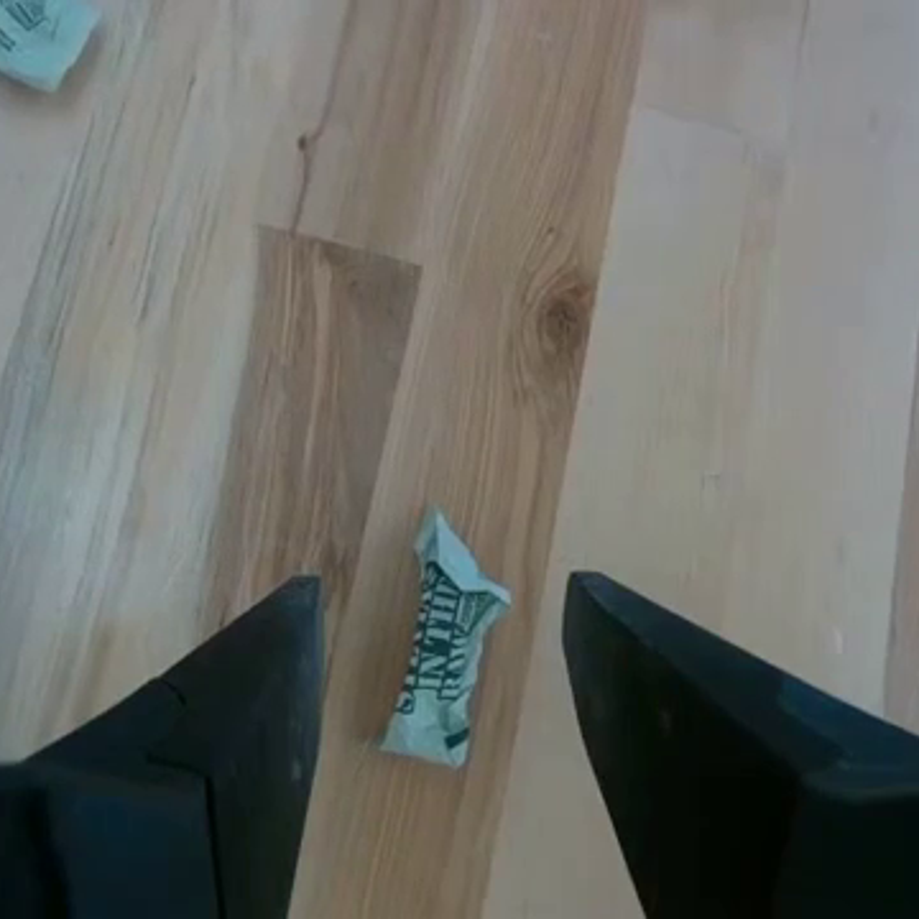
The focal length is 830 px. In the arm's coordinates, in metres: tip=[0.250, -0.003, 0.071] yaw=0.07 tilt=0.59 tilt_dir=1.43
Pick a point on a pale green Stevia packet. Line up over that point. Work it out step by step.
Pale green Stevia packet: at (465, 601)
Spot straight below the gripper: (377, 631)
Offset right in the picture ≈ 0.016 m
Offset up in the picture ≈ 0.006 m
Picture right, in the arm's axes = (cos(yaw), sin(yaw)) = (cos(0.07), sin(0.07)) = (0.998, 0.070)
Picture up, in the arm's axes = (-sin(yaw), cos(yaw)) = (-0.070, 0.998)
Move = offset right × picture right + offset up × picture up = 0.016 × (0.998, 0.070) + 0.006 × (-0.070, 0.998) = (0.016, 0.007) m
New position = tip + move = (0.250, -0.003) + (0.016, 0.007) = (0.266, 0.004) m
Length of the move = √(0.016² + 0.007²) = 0.017 m
Lined up already (within 0.02 m)? 0.017 < 0.02, so yes
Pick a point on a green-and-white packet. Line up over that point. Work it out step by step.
Green-and-white packet: at (29, 59)
Spot straight below the gripper: (377, 631)
Offset right in the picture ≈ -0.082 m
Offset up in the picture ≈ 0.129 m
Picture right, in the arm's axes = (cos(yaw), sin(yaw)) = (cos(0.07), sin(0.07)) = (0.998, 0.070)
Picture up, in the arm's axes = (-sin(yaw), cos(yaw)) = (-0.070, 0.998)
Move = offset right × picture right + offset up × picture up = -0.082 × (0.998, 0.070) + 0.129 × (-0.070, 0.998) = (-0.091, 0.123) m
New position = tip + move = (0.250, -0.003) + (-0.091, 0.123) = (0.159, 0.120) m
Length of the move = √((-0.091)² + 0.123²) = 0.153 m
Lined up already (within 0.02 m)? 0.153 ≥ 0.02, so no
